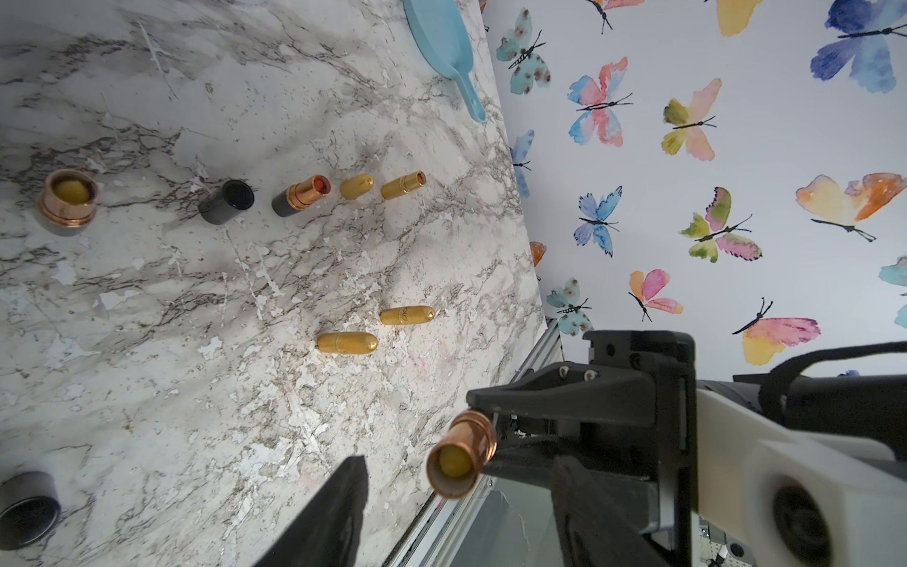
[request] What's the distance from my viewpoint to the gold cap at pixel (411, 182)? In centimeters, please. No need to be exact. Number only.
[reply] 36
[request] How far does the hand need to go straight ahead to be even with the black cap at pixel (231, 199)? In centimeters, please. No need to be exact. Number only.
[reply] 15
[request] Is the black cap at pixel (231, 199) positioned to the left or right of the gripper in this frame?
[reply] left
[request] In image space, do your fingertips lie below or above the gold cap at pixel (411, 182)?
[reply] below
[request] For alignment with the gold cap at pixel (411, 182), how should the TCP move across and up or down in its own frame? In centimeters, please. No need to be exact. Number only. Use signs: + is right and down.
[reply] -5, -3
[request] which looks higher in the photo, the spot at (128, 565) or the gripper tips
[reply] the gripper tips
